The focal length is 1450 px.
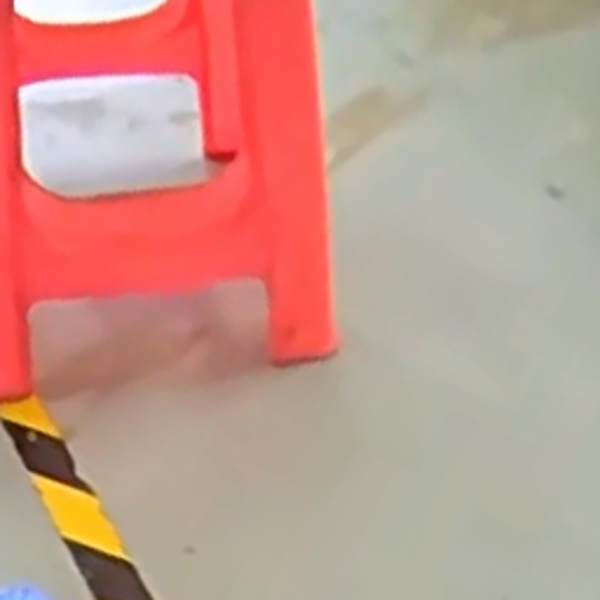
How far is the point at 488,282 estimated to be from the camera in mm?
1544

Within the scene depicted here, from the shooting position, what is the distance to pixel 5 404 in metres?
1.35

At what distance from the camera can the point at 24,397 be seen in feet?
4.35

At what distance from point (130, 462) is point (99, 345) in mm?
135

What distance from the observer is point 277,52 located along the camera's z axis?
129.4 cm

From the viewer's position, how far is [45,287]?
4.352 ft

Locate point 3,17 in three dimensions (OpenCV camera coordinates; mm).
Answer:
(-236, -224, 1167)

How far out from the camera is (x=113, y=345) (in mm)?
1378

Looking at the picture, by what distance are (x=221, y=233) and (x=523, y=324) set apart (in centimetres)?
38.2

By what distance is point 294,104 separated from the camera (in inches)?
52.43

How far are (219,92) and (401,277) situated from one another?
395mm

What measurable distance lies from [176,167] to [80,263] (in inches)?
23.33

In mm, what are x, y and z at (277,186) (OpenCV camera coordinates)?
(-21, -106, 1368)

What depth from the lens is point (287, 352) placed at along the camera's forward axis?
1.39 meters

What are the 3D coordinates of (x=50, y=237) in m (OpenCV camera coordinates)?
(-0.224, -0.055, 1.304)

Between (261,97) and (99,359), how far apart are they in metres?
0.29

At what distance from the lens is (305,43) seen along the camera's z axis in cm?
129.5

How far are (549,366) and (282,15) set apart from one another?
509 mm
